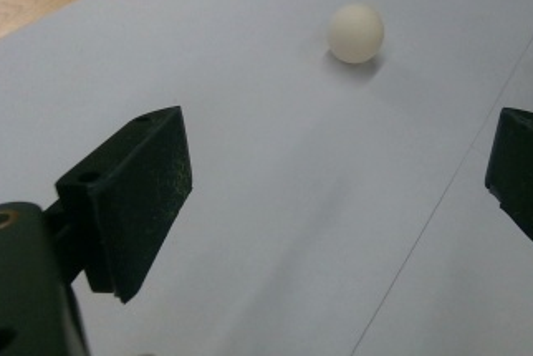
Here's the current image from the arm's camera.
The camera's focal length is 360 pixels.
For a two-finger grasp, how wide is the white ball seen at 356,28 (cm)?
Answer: 3.7
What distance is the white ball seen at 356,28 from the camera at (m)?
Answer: 0.233
